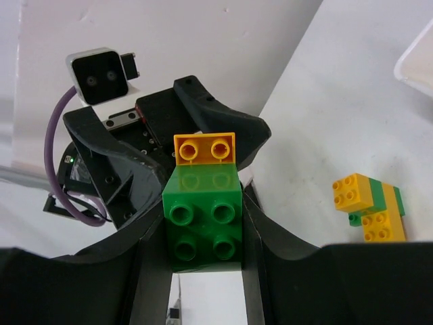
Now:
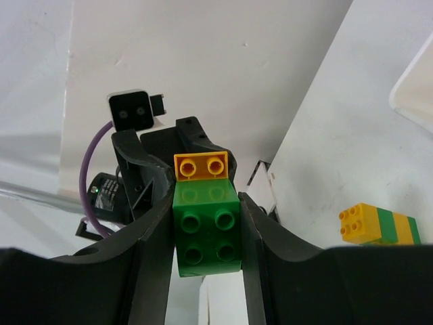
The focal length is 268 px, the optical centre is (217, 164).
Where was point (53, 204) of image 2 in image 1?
[8, 178]
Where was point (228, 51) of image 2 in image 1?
[208, 15]
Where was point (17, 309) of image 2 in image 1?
on the gripper
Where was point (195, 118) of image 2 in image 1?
[194, 77]
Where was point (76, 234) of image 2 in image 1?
[44, 210]
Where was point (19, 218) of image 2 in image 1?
out of view
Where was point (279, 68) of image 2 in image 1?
[259, 39]
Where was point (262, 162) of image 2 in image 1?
hidden
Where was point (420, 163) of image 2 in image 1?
[406, 136]
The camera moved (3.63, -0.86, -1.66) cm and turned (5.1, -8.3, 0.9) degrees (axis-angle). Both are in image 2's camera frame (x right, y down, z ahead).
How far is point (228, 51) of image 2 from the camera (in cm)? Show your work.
Same point in image 1: (208, 15)
Lens distortion: small
Corrected for the turn = (208, 15) rotated by (-5.1, 8.3, -0.9) degrees = (244, 44)
Parallax in x = 244 - 228 = 16 px
Pixels from centre = 244 - 217 = 27 px
Depth = (focal length * move right - pixels from centre * move ahead) / parallax = (268 * 3.63 - 27 * (-1.66)) / 16 = (972.84 - (-44.82)) / 16 = 1017.66 / 16 = 63.6 cm
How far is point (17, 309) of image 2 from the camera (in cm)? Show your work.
Same point in image 1: it moves with the camera, so can't triangulate
Estimated depth: about 3.5 cm
